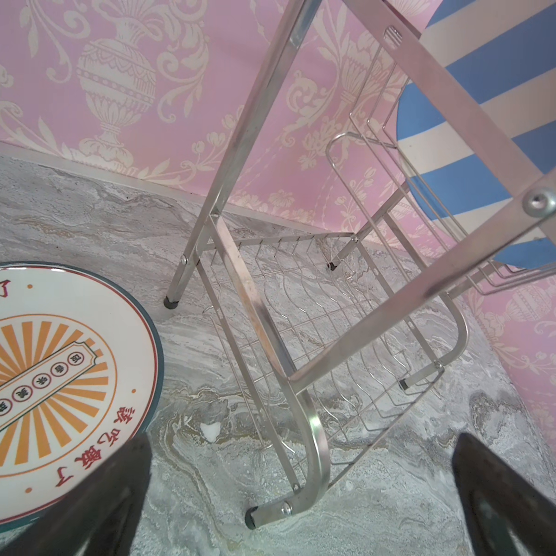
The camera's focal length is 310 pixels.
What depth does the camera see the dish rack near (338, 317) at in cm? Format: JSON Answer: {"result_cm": 52.8}
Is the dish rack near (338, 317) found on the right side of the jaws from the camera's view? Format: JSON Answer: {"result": true}
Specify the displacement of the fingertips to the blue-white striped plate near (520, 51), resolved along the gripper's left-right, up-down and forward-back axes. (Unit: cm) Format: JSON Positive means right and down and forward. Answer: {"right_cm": 13.8, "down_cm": -11.7, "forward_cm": 17.2}
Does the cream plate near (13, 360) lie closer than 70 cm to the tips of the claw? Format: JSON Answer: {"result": true}
